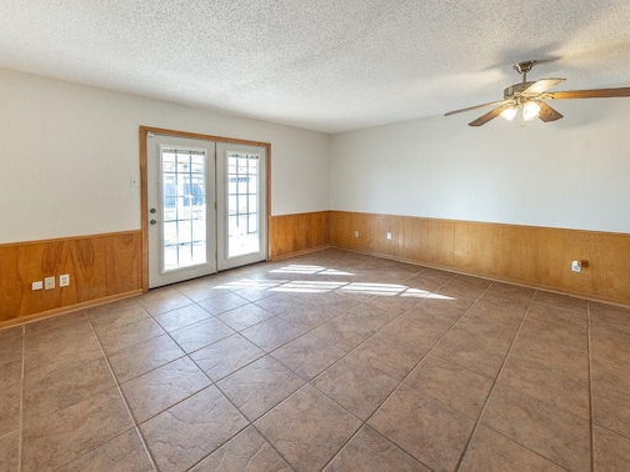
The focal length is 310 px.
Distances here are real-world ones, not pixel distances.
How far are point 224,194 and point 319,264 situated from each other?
1.97m

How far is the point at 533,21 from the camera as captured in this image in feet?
6.88

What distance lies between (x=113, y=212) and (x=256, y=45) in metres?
2.57

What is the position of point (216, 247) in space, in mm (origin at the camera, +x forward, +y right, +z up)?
(4725, -1509, -183)

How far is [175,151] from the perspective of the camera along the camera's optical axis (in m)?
4.11

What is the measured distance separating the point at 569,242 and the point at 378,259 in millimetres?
2790

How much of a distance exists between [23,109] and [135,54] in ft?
4.60

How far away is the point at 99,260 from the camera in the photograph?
3547mm

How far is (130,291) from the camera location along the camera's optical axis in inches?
150

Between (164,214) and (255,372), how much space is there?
273cm

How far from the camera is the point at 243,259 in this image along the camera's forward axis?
16.9ft

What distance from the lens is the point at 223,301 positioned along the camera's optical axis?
361 cm

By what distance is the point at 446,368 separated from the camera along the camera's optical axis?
229 centimetres

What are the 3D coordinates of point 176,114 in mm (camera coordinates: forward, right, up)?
(4082, -1834, 1617)

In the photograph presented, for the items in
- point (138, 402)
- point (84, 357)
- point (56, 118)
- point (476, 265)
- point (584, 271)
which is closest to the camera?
point (138, 402)

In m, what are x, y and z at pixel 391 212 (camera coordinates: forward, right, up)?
(5.64, 1.41, 0.42)

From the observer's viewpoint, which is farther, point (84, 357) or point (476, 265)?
point (476, 265)

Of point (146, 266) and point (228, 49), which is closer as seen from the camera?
point (228, 49)

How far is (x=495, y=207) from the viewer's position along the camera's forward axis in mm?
4419

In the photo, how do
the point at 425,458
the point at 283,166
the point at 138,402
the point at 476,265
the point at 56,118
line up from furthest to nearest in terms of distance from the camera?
the point at 283,166 > the point at 476,265 > the point at 56,118 > the point at 138,402 > the point at 425,458

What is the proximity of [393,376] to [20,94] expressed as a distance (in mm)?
4226

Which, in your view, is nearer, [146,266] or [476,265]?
[146,266]

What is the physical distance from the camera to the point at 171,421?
1782 millimetres
